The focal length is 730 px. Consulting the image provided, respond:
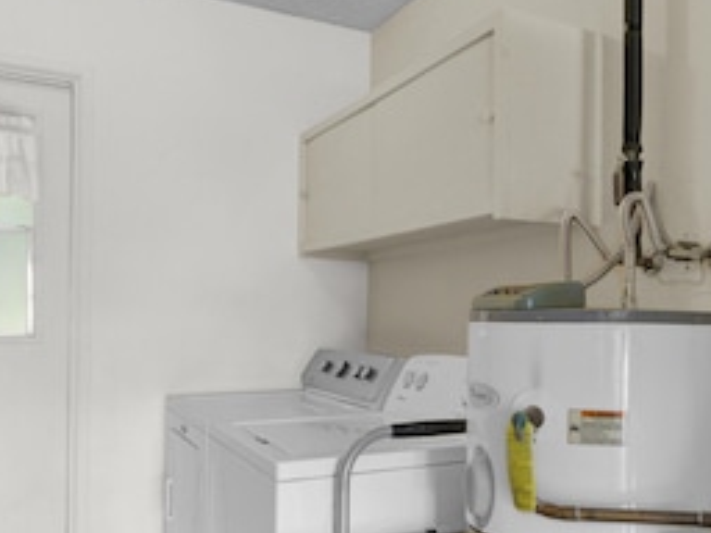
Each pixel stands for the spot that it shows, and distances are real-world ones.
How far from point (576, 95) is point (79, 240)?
186 cm

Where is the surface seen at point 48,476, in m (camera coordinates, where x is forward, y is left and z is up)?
(2.81, 1.04, -0.75)

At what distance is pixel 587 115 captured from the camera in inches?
71.1

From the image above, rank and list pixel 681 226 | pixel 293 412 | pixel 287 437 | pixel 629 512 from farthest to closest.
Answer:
pixel 293 412, pixel 287 437, pixel 681 226, pixel 629 512

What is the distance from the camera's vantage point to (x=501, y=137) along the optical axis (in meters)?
1.76

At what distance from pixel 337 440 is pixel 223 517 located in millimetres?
372

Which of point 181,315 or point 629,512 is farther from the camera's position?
point 181,315

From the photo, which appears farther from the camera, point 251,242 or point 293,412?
point 251,242

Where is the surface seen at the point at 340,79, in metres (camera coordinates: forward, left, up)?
(3.19, 0.03, 0.80)

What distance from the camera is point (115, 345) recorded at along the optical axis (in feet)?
9.38

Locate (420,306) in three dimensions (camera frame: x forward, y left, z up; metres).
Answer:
(2.72, -0.27, -0.15)

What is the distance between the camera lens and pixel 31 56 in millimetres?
2803

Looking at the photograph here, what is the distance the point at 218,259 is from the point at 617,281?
172 centimetres

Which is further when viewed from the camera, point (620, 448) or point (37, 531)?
point (37, 531)

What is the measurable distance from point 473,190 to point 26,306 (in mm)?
1769

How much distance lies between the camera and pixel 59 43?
112 inches

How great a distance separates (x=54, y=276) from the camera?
284cm

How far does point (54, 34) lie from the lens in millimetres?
2833

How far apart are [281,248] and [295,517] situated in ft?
5.45

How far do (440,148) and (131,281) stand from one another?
1400mm

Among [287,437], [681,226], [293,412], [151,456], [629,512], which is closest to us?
[629,512]

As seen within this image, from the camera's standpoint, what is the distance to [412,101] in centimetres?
219

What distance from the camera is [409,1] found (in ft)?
9.43
